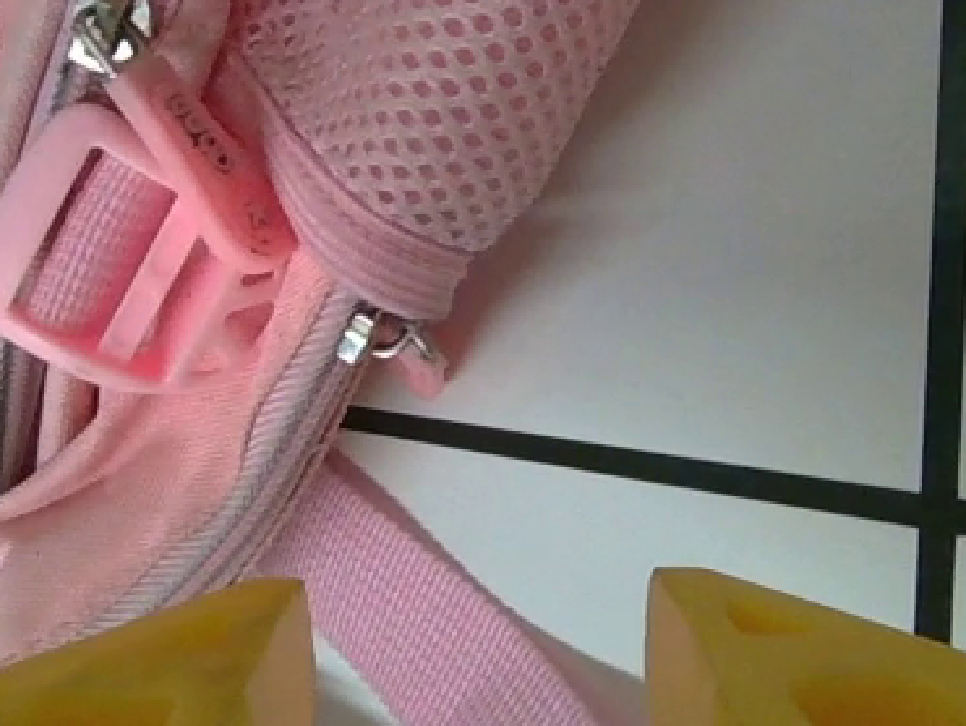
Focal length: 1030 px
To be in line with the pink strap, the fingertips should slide 2mm right.
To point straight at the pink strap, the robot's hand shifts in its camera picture down.
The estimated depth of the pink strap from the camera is 148mm.
